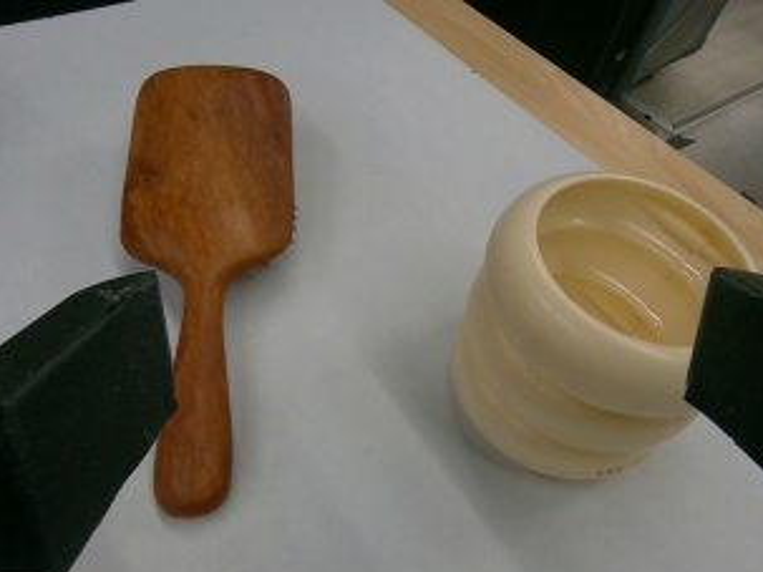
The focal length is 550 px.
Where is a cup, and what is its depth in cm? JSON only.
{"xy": [577, 341], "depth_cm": 17.3}
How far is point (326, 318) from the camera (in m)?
0.280
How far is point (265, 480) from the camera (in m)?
0.229
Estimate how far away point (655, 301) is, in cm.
23.2
